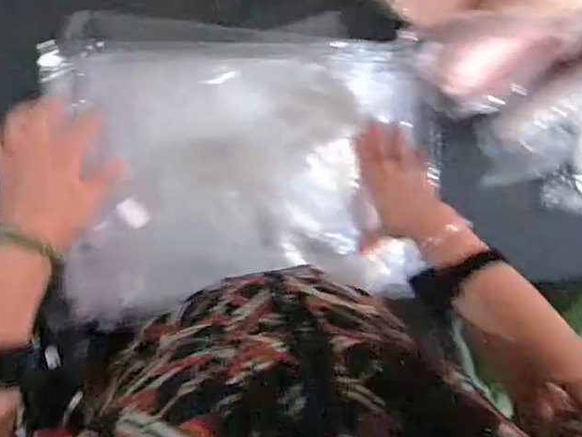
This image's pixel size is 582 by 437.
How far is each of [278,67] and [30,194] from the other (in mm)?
348

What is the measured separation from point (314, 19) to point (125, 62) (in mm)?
242

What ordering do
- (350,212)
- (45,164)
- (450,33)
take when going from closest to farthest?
1. (45,164)
2. (450,33)
3. (350,212)

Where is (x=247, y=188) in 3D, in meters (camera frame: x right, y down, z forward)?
(-0.057, -0.039, 0.687)

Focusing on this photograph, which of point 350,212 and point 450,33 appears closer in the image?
point 450,33

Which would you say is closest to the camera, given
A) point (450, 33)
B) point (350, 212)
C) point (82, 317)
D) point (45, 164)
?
point (45, 164)

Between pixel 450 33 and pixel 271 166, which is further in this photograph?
pixel 271 166

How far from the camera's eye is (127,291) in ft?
2.14

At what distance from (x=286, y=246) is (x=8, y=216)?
33.5 centimetres

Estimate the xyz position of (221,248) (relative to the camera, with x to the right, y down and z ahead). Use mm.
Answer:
(-91, 38, 688)

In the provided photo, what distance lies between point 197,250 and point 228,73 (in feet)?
0.76

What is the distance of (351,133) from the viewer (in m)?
0.69

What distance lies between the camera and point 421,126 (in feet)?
2.24

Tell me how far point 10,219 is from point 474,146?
0.52 meters

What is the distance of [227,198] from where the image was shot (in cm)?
68.7

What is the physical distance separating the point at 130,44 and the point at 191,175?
0.581 ft

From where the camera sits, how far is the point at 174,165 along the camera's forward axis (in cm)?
67.1

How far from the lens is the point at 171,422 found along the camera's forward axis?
289 millimetres

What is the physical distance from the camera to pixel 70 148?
0.49 m

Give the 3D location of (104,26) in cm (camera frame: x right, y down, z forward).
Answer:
(-22.4, -23.1, 61.9)

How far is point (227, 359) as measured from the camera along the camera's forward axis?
33.1cm

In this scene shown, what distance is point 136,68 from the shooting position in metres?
0.64
